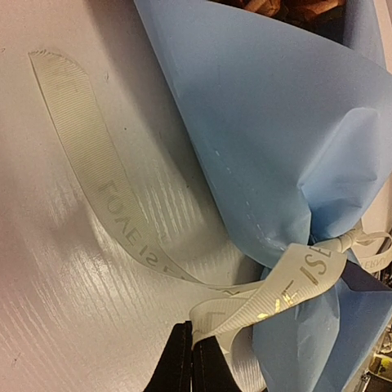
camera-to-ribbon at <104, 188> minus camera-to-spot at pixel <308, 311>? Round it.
-4 cm
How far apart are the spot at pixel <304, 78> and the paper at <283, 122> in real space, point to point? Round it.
2 cm
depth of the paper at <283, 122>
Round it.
10 cm
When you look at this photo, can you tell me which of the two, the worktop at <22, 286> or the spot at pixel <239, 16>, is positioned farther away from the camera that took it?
the worktop at <22, 286>
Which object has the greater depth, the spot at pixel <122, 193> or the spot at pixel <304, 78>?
the spot at pixel <122, 193>
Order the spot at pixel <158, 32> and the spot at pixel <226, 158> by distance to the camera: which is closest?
the spot at pixel <158, 32>
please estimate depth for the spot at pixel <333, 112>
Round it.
9 cm
